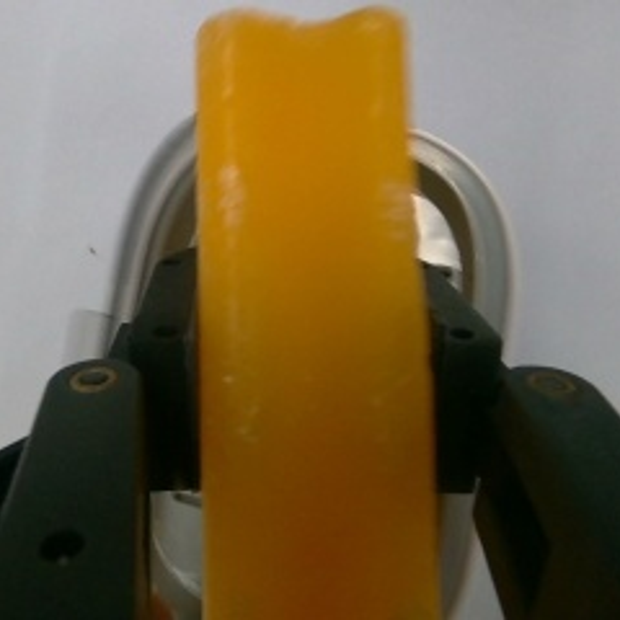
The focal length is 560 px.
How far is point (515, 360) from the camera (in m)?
0.17
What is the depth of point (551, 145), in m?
0.17
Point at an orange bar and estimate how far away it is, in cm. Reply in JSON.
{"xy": [316, 378], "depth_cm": 7.6}
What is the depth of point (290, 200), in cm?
7.9
